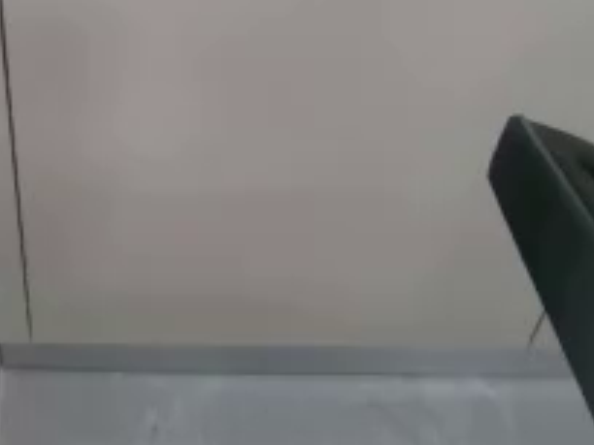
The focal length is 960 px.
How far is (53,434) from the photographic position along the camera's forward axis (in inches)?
30.89

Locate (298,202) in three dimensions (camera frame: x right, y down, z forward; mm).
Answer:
(-2, -14, 664)

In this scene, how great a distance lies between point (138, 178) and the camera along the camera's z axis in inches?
24.59

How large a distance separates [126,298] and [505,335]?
30.5cm

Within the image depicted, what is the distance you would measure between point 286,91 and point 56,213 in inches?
7.06

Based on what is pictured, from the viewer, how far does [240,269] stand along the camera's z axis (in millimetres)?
707

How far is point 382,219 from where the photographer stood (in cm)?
68.9

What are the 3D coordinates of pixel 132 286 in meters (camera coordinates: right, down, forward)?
(-0.124, 0.048, 0.705)

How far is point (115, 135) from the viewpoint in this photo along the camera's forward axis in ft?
1.946

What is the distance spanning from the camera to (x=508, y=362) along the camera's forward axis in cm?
91.0

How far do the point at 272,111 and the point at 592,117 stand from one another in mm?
203

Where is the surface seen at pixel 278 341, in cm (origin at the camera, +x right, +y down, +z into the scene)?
(-1.9, 9.6, 78.1)

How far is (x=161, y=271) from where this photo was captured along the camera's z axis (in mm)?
698

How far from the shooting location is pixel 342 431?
855 millimetres

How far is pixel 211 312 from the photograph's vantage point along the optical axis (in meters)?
0.741
